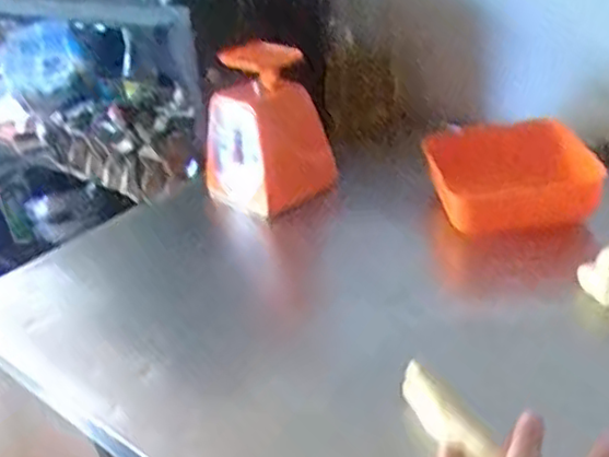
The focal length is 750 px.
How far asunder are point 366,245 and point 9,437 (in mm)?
877

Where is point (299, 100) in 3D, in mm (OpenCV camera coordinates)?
(-6, -132, 773)

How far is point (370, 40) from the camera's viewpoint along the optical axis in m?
0.986

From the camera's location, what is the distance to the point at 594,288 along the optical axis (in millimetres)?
609

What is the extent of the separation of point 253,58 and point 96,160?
0.454 metres

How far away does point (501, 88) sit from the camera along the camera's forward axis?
39.70 inches

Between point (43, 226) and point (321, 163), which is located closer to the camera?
point (321, 163)

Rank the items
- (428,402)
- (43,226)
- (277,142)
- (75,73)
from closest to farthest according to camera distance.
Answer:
(428,402) → (277,142) → (75,73) → (43,226)

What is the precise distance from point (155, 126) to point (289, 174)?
40.0cm

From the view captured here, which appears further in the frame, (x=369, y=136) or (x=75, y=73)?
(x=75, y=73)

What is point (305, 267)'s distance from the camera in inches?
38.13

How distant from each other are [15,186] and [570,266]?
4.853 feet

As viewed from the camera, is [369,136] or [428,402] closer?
[428,402]

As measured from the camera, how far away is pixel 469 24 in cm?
98.9

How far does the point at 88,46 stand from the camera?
154.0 centimetres

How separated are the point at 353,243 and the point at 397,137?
159 millimetres

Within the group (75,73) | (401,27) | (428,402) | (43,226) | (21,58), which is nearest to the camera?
(428,402)

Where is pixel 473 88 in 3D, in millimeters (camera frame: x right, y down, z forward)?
(229, -190, 1013)

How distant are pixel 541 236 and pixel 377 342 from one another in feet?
1.197

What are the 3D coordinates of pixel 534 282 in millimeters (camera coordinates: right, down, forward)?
(197, 46, 645)

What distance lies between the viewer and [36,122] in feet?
4.731

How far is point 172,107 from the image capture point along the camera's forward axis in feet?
3.655

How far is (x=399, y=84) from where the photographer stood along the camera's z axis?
3.317 ft
